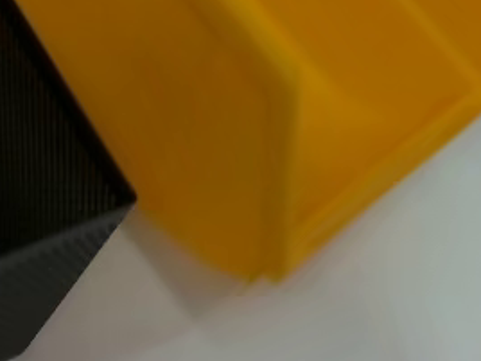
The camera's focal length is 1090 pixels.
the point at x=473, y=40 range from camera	15.8 inches
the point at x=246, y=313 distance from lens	15.2 inches
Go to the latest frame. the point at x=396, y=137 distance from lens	17.0 inches
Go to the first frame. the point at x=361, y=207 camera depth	14.7 inches
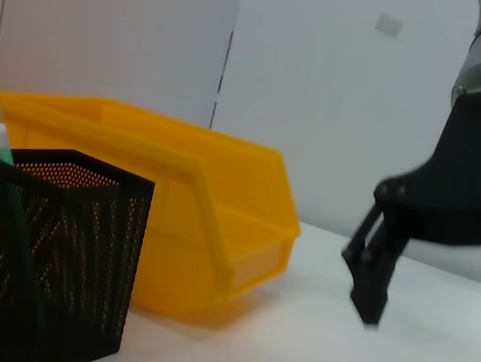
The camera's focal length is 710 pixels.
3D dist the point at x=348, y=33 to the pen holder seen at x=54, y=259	23.8 inches
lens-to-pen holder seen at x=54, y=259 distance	14.5 inches
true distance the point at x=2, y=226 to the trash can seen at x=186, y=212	5.2 inches
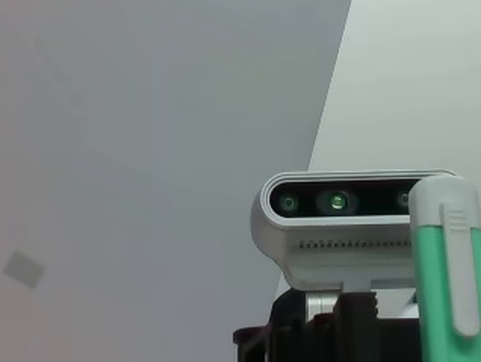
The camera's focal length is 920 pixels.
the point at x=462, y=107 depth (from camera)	111.8 inches
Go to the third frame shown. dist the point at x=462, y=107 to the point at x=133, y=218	87.4 inches
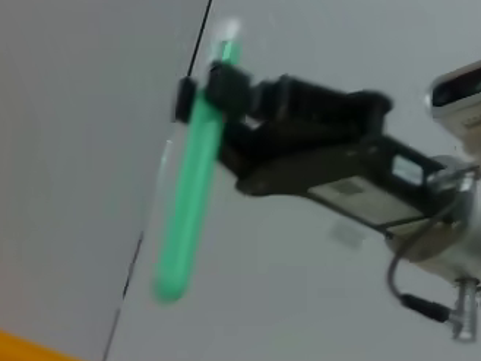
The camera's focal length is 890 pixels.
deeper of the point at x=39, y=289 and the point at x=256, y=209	the point at x=256, y=209
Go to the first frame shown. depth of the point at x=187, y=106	13.1 inches
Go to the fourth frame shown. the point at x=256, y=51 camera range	35.1 inches
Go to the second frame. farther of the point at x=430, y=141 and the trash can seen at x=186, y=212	the point at x=430, y=141
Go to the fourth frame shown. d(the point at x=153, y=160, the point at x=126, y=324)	6.6 inches
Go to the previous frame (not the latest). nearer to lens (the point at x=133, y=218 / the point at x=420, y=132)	the point at x=133, y=218
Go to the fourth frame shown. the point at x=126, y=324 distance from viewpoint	34.6 inches
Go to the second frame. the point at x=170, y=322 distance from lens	19.7 inches
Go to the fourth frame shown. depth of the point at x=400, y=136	33.2 inches
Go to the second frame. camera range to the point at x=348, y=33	34.7 inches
